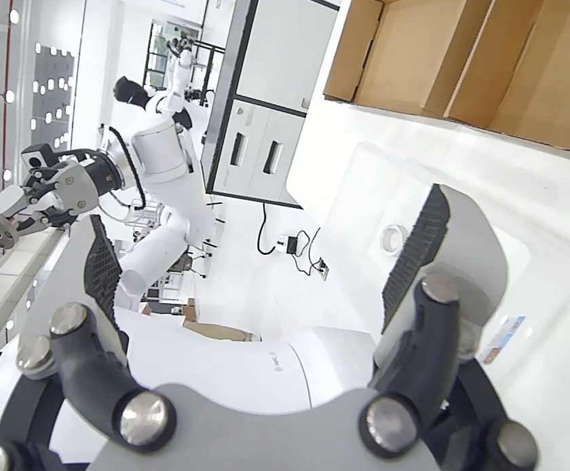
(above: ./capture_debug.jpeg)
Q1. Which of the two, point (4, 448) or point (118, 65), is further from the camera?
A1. Point (118, 65).

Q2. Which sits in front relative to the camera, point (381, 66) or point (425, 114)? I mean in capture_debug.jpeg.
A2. Point (425, 114).

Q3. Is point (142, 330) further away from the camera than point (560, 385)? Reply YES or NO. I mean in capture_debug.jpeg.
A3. YES.

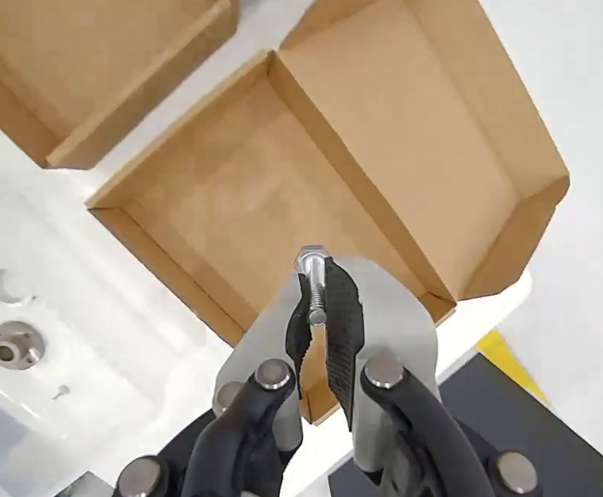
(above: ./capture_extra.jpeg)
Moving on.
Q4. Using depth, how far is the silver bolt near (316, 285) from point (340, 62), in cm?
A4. 30 centimetres.

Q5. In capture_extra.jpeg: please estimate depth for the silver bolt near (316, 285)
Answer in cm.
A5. 13 centimetres.

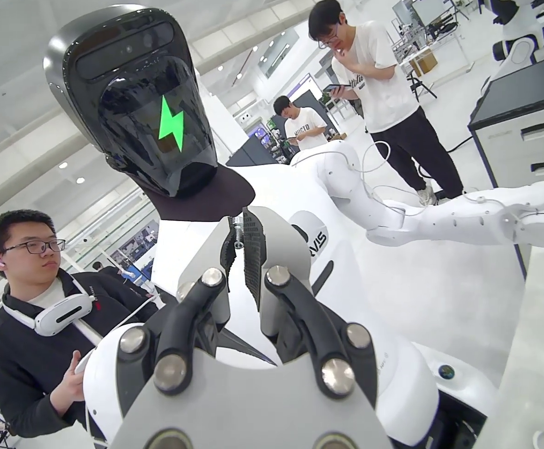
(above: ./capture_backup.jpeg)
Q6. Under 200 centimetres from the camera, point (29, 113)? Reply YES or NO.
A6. NO.

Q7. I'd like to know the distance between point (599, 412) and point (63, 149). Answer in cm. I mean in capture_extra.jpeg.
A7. 199 centimetres.

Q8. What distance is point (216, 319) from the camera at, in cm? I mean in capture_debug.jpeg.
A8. 433 centimetres.

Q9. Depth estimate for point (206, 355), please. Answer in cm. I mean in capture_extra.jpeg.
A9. 45 centimetres.

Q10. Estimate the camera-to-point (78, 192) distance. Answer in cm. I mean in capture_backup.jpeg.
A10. 455 centimetres.

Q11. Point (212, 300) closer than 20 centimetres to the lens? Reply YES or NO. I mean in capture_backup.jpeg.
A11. YES.

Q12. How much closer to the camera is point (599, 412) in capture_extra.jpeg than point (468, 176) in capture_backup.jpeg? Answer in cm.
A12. 53 centimetres.

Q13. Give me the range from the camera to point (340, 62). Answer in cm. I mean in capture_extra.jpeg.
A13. 36 centimetres.

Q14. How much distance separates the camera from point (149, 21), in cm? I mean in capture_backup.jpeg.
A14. 20 centimetres.

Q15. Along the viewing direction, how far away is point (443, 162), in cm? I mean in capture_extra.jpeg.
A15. 42 centimetres.

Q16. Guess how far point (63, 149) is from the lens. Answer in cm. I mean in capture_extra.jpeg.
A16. 33 centimetres.

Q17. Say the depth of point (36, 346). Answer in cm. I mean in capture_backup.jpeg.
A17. 53 centimetres.

